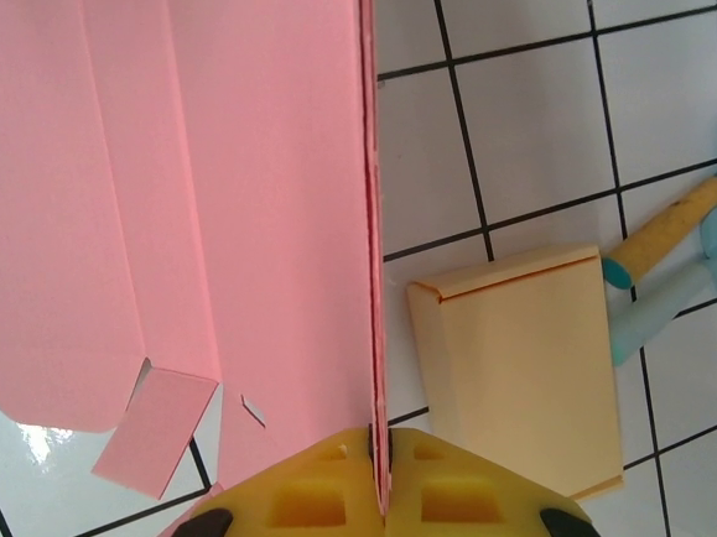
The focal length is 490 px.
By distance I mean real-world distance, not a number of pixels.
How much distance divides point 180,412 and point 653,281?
30.9 centimetres

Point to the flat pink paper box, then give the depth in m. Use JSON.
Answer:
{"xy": [250, 175], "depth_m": 0.147}

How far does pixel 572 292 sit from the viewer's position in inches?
10.64

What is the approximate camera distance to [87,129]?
0.633 feet

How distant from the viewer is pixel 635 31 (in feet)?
1.012

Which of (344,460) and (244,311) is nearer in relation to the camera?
(344,460)

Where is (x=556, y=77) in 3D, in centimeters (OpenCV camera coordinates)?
(12.2, -11.8, 29.9)

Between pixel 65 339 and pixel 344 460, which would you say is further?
pixel 65 339

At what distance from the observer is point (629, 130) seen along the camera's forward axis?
31.5 cm

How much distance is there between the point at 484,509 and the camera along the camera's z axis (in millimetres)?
68

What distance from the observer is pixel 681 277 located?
0.323 metres

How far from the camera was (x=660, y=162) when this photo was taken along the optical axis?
1.062ft

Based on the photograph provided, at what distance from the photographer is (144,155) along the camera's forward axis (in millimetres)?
187

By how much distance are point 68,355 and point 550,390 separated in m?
0.245

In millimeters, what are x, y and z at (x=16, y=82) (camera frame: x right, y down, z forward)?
(-132, -72, 193)

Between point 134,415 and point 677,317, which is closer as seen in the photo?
point 134,415

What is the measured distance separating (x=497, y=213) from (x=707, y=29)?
195 millimetres

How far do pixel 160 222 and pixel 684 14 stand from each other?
1.145 feet
